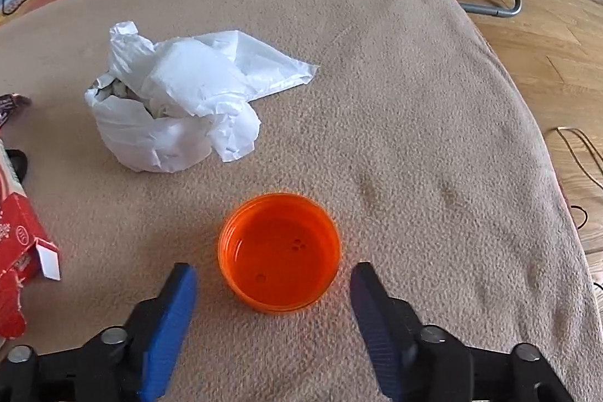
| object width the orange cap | 0.048 m |
